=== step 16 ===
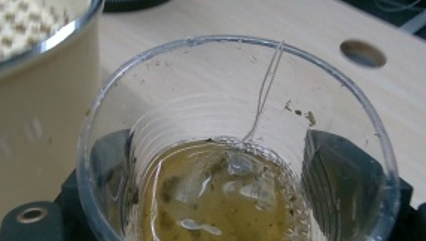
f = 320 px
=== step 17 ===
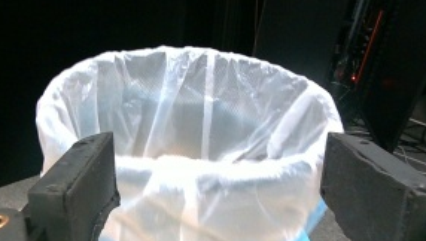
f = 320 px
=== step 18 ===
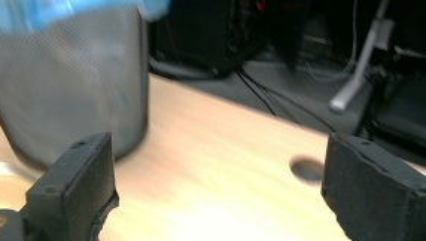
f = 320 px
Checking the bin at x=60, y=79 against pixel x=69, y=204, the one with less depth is pixel x=69, y=204.
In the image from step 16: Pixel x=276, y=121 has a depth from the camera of 129 mm.
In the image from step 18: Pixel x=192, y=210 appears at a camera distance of 352 mm.
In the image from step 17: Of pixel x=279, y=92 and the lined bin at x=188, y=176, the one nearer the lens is the lined bin at x=188, y=176.
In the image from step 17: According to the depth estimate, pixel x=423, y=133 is 2031 mm from the camera.
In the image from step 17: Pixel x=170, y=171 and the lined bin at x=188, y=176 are 10 mm apart.
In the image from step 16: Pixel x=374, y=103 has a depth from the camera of 312 mm.
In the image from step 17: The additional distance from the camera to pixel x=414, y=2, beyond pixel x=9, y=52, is 583 mm.
